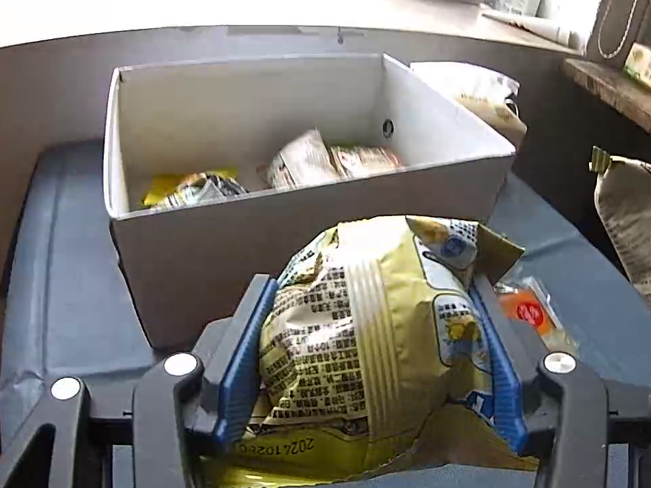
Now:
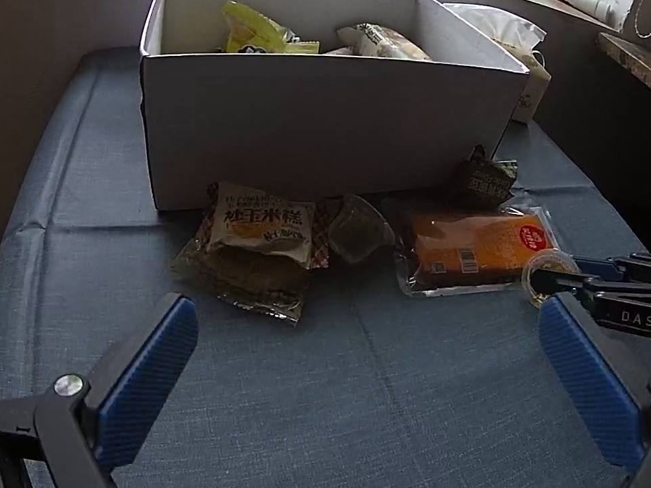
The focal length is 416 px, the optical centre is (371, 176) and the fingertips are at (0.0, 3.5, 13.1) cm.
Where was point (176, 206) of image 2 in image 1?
[170, 340]
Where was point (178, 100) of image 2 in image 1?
[157, 257]
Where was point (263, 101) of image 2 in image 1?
[245, 242]
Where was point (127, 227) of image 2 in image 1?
[125, 371]
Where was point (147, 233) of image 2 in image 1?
[146, 374]
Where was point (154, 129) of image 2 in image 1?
[136, 284]
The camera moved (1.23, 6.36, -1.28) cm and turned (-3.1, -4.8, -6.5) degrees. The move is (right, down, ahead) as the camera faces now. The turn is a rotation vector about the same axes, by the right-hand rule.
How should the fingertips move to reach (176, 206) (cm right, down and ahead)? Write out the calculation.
Same point in image 1: (170, 340)
Lens distortion: too large to triangulate
Estimated depth ≈ 27.3 cm
Right of the camera ≈ -13.9 cm
Down from the camera ≈ 2.1 cm
Offset = (right, down, depth) − fingertips = (-13.9, 2.1, 27.3) − (0.0, 3.5, 13.1) = (-13.9, -1.4, 14.2) cm
Between the fingers? no
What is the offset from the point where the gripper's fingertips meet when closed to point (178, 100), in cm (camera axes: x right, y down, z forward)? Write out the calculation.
Same point in image 1: (157, 257)
Lens distortion: too large to triangulate
Estimated depth ≈ 22.2 cm
Right of the camera ≈ -11.3 cm
Down from the camera ≈ -4.5 cm
Offset = (right, down, depth) − fingertips = (-11.3, -4.5, 22.2) − (0.0, 3.5, 13.1) = (-11.3, -8.0, 9.1) cm
Between the fingers? no
